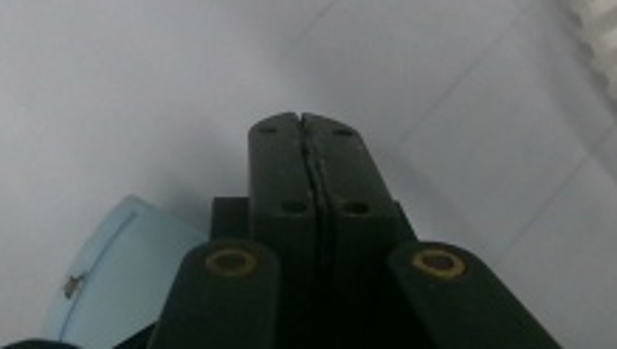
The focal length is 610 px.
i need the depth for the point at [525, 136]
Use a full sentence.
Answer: Relative to the camera, the point at [525, 136] sits at a depth of 13.3 centimetres.
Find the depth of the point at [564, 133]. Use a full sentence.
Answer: From where the picture was taken, the point at [564, 133] is about 13.5 centimetres away.
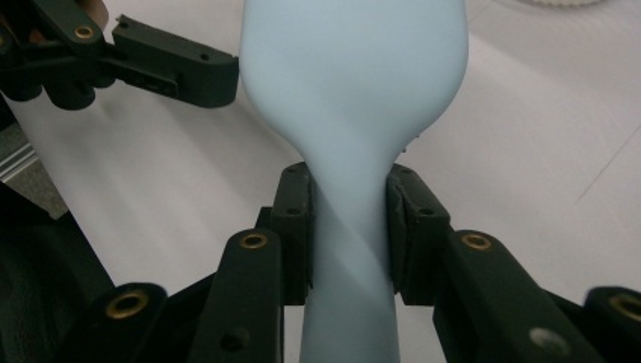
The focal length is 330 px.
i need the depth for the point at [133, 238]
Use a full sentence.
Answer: Relative to the camera, the point at [133, 238] sits at a depth of 19.3 centimetres.
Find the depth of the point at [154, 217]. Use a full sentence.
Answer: From where the picture was taken, the point at [154, 217] is about 19.7 centimetres away.
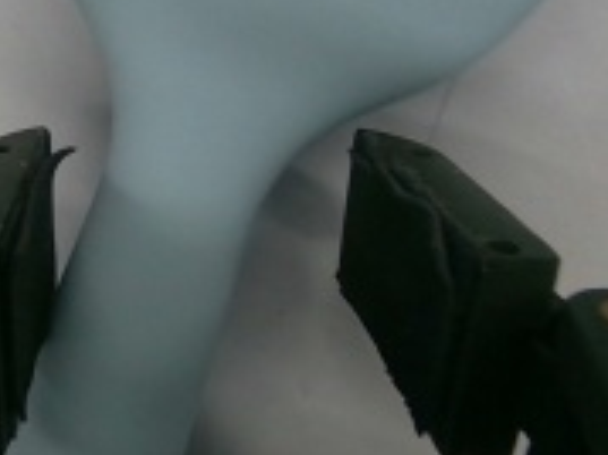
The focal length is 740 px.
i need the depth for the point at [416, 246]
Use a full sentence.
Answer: Relative to the camera, the point at [416, 246] sits at a depth of 8.5 centimetres.
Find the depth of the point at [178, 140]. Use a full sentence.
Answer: From where the picture was taken, the point at [178, 140] is about 8.6 centimetres away.
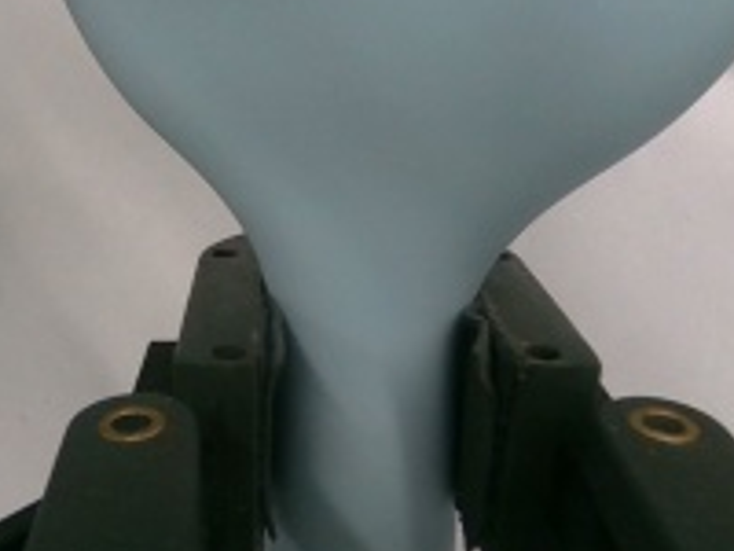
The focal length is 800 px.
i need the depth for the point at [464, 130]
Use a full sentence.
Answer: Relative to the camera, the point at [464, 130] sits at a depth of 8.3 centimetres.
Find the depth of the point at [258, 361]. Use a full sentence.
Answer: From where the picture was taken, the point at [258, 361] is about 7.8 centimetres away.
